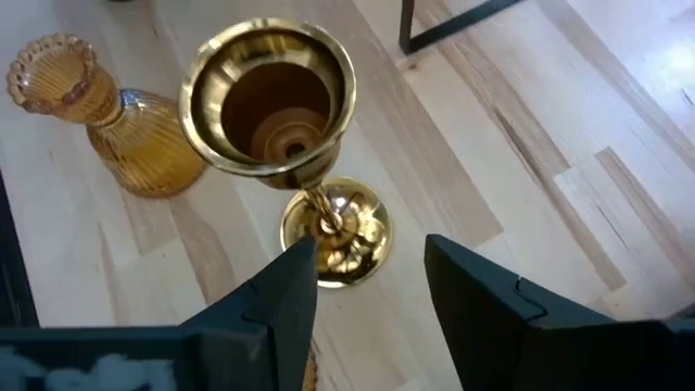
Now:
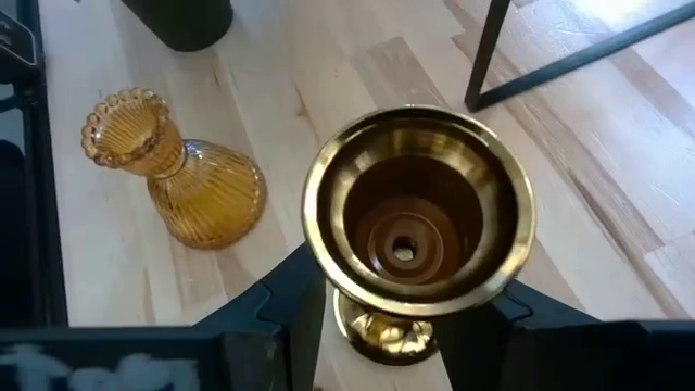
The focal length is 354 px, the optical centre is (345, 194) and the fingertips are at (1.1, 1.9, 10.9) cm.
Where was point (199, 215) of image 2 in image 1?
[146, 165]
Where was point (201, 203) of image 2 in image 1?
[148, 153]
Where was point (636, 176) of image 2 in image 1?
[551, 108]
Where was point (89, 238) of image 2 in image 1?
[36, 194]
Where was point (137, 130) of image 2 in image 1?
[65, 76]
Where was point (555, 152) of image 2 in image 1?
[481, 89]
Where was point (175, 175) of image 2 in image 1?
[114, 123]
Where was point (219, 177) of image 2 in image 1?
[164, 126]
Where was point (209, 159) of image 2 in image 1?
[150, 107]
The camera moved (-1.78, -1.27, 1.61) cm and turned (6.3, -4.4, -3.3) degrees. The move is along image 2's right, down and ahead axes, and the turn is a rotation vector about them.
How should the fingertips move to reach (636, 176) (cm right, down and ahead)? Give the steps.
In image 1: (551, 108)
Lens distortion: small
With the camera's turn undone = (551, 108) rotated by (-6.3, 4.4, 3.3) degrees = (588, 158)
Shift in x = 588 - 636 = -48 px
Pixels from centre = 588 - 345 = 243 px
Depth = (focal length * move right - pixels from centre * move ahead) / shift = (354 * (-1.78) - 243 * 1.61) / (-48) = (-630.12 - 391.23) / (-48) = -1021.35 / (-48) = 21.3 cm
Right of the camera: about 17.8 cm
Down from the camera: about -1.1 cm
Offset = (right, down, depth) - fingertips = (17.8, -1.1, 21.3) - (1.1, 1.9, 10.9) = (16.7, -3.0, 10.4) cm
Between the fingers? no
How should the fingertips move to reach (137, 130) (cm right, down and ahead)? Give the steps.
In image 1: (65, 76)
Lens distortion: small
With the camera's turn undone = (65, 76) rotated by (-6.3, 4.4, 3.3) degrees = (120, 109)
Shift in y = 109 - 130 = -21 px
Pixels from centre = 109 - 194 = -85 px
Depth = (focal length * move down - pixels from centre * move ahead) / shift = (354 * (-1.27) - (-85) * 1.61) / (-21) = (-449.58 - (-136.85)) / (-21) = -312.73 / (-21) = 14.9 cm
Right of the camera = (x - centre x) * depth / focal length = (137 - 345) * 14.9 / 354 = -8.8 cm
Down from the camera = (y - centre y) * depth / focal length = (130 - 194) * 14.9 / 354 = -2.7 cm
Offset = (right, down, depth) - fingertips = (-8.8, -2.7, 14.9) - (1.1, 1.9, 10.9) = (-9.9, -4.6, 4.0) cm
Between the fingers? no
